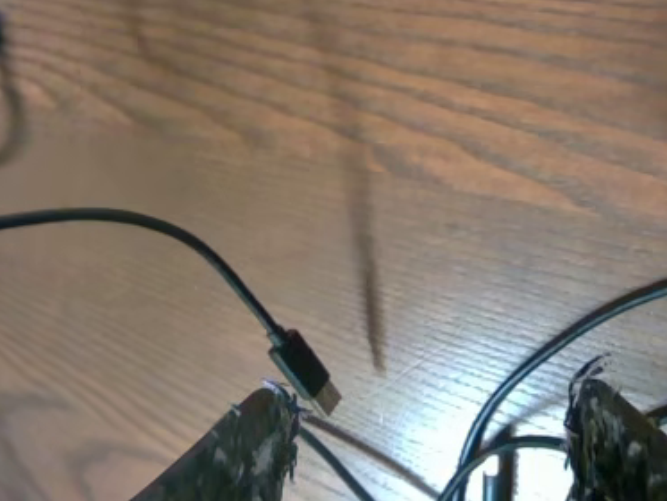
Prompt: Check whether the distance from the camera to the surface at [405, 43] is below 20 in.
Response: Yes

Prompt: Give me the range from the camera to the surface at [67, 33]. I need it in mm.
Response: About 396 mm

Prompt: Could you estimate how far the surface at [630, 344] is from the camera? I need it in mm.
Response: About 210 mm

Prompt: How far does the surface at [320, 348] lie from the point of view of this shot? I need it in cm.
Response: About 28.9 cm

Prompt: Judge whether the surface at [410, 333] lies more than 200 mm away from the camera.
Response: Yes

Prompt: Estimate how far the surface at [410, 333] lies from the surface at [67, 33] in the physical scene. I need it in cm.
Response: About 30.2 cm

